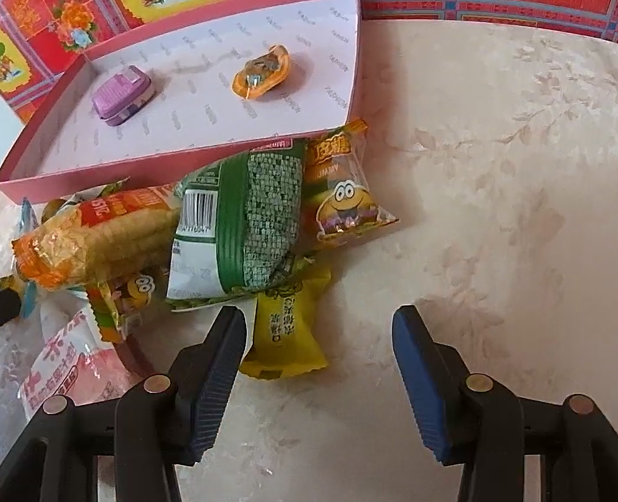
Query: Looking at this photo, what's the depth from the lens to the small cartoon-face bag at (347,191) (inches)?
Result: Roughly 4.8 in
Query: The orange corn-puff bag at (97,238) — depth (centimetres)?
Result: Roughly 10.9 cm
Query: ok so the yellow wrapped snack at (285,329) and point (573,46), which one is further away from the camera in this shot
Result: Point (573,46)
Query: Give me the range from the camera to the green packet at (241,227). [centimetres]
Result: Roughly 10.6 cm
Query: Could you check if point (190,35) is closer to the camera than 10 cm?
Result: No
